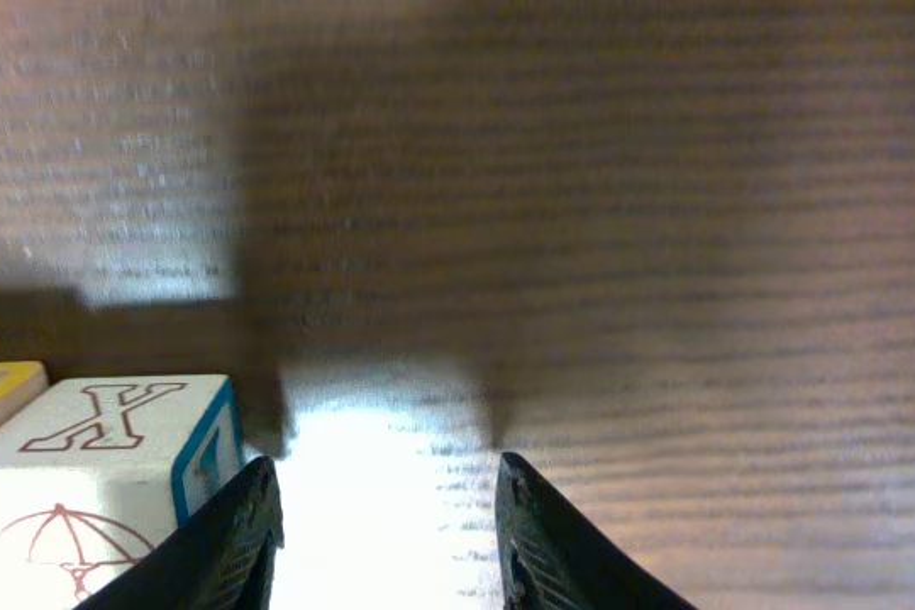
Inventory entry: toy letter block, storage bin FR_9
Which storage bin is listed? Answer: The listed storage bin is FR_9.
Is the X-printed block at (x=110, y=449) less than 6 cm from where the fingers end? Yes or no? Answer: Yes
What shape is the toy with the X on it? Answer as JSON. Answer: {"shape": "cube"}
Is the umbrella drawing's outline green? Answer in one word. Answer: Red
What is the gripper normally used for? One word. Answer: Grasping
